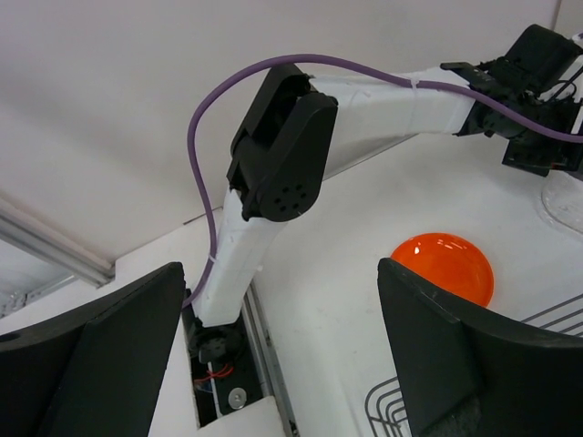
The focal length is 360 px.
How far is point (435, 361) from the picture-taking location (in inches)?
3.49

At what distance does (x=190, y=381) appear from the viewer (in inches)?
23.21

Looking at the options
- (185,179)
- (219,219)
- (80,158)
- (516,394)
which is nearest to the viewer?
(516,394)

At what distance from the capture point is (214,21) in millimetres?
498

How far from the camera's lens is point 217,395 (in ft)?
1.830

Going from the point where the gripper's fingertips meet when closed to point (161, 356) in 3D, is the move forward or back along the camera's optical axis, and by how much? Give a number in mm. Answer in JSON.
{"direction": "back", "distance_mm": 28}

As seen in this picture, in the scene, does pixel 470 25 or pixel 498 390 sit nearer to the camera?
pixel 498 390

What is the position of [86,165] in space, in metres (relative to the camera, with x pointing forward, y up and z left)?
(0.605, 0.095, 0.350)

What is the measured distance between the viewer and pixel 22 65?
0.466 metres

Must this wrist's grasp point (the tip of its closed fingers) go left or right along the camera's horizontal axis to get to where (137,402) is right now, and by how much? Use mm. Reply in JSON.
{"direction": "left", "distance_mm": 40}

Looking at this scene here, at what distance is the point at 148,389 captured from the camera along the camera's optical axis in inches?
4.34

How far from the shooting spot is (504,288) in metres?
0.505

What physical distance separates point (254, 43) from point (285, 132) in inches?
11.79

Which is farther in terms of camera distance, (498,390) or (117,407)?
(117,407)

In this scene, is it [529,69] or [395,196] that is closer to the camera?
[529,69]

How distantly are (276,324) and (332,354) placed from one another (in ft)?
0.349

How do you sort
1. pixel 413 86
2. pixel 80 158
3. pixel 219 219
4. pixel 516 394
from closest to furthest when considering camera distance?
pixel 516 394, pixel 413 86, pixel 80 158, pixel 219 219

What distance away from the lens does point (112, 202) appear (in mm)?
683

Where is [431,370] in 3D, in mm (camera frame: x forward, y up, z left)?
(91, -38, -35)

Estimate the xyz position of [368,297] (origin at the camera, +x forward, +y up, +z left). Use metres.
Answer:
(0.565, -0.120, -0.118)

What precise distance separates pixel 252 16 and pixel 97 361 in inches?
21.05

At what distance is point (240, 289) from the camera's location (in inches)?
18.27

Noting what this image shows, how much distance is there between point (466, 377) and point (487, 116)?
1.291 feet

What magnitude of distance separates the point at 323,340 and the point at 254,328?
11.9 centimetres

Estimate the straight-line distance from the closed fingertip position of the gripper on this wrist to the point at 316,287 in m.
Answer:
0.466

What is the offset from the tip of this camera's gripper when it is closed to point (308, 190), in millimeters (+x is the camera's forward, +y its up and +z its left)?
(194, 48, -19)

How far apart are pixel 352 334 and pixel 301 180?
30.9cm
